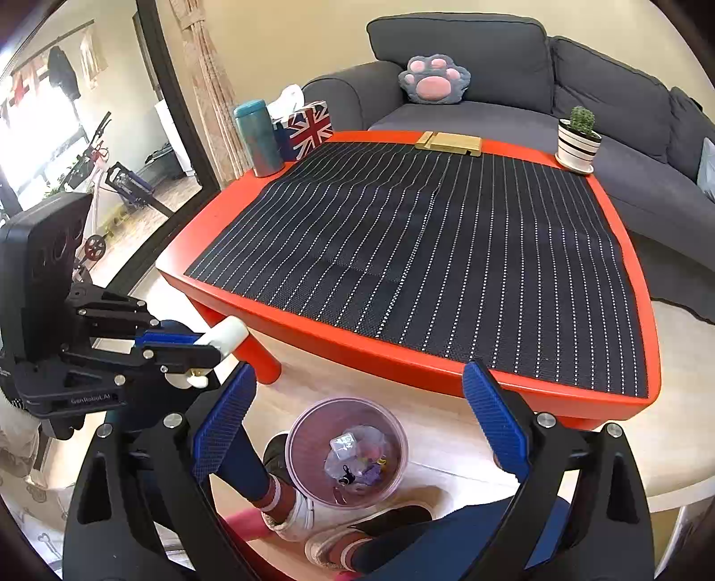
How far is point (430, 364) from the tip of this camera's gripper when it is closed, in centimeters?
10.1

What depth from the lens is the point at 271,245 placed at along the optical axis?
347mm

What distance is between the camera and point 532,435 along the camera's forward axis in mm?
62

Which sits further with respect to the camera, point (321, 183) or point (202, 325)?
point (202, 325)

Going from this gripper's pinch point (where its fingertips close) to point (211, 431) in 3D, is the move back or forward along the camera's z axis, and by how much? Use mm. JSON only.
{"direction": "back", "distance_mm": 59}

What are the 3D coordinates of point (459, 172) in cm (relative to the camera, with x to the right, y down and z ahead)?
(16.7, -19.3, 40.2)

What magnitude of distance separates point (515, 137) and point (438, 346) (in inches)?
27.22

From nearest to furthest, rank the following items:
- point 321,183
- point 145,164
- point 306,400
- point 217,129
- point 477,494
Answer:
point 321,183 → point 477,494 → point 306,400 → point 217,129 → point 145,164

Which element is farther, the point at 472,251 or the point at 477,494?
the point at 477,494

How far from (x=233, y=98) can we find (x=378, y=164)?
126.4 centimetres

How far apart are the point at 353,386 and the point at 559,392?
0.584m

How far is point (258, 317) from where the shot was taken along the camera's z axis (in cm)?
27.8

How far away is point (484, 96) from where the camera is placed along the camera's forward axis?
0.842 m

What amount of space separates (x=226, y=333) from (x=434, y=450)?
58.9 centimetres

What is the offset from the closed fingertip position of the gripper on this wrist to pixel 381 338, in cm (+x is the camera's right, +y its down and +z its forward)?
(1.9, 0.5, 10.2)

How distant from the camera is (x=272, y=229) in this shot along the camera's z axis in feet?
1.211

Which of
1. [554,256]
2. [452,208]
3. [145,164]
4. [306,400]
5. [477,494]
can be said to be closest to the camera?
[554,256]

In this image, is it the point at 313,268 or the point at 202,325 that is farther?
the point at 202,325

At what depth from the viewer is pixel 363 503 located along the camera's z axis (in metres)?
0.349

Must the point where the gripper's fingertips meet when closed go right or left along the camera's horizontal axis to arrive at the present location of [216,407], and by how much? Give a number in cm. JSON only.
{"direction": "left", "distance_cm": 4.8}

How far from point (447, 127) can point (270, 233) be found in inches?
23.89

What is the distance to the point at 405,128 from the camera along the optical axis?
680 millimetres

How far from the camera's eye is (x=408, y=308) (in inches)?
9.77

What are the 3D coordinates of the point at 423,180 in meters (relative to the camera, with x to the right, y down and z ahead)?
(0.102, -0.167, 0.391)

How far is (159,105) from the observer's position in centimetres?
141.2

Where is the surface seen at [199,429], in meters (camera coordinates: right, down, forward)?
(-0.048, 0.043, 0.066)

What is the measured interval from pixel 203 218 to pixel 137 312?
35.2 centimetres
